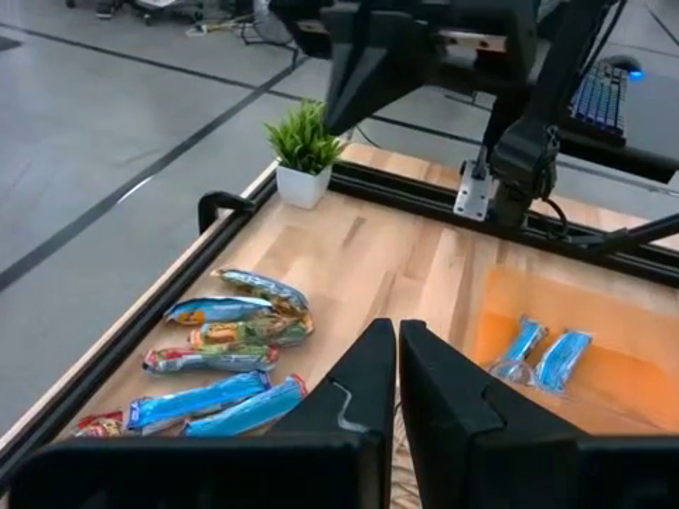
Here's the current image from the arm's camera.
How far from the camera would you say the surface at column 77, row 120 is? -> Around 249.9 centimeters.
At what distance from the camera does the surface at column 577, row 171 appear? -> Around 247.8 centimeters.
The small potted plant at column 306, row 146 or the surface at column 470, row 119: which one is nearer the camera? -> The small potted plant at column 306, row 146.
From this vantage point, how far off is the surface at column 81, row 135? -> Around 240.6 centimeters.
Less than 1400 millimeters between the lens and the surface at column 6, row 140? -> Nope.
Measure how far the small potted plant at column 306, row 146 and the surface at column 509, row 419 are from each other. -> Around 61.3 centimeters.
